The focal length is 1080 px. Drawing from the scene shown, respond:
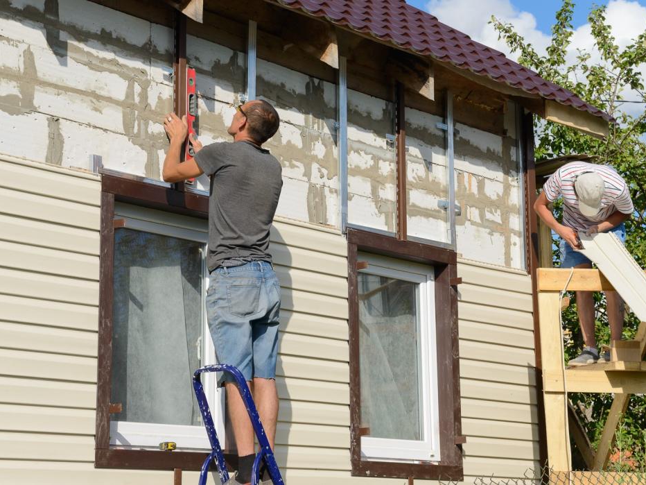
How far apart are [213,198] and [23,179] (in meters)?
1.05

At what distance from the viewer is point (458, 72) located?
8.40 m

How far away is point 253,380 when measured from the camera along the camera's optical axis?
6034 mm

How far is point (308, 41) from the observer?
758 cm

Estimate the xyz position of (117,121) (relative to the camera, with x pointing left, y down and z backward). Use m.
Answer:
(1.23, -0.72, -6.48)

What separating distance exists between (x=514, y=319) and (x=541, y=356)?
89cm

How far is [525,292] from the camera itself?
912 centimetres

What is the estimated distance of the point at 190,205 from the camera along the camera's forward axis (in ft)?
22.1

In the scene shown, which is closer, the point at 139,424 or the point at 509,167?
the point at 139,424

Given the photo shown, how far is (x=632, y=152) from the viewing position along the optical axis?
12685mm

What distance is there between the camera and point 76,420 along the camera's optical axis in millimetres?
5866

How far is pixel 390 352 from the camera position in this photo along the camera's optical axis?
8188mm

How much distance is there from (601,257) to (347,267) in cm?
179

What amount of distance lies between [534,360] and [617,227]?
145 cm

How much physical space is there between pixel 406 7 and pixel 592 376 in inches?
149

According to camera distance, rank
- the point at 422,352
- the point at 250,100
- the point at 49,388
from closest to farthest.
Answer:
the point at 49,388, the point at 250,100, the point at 422,352

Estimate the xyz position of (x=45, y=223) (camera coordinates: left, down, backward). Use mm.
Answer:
(1518, -102, -5943)

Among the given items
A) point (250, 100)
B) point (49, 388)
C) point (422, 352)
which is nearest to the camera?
point (49, 388)

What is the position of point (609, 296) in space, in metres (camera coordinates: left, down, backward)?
(-2.15, 0.41, -8.10)

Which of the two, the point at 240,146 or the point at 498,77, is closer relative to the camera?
the point at 240,146

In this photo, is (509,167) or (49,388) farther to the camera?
(509,167)

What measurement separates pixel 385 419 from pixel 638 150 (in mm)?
6412

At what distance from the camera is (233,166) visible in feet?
20.2
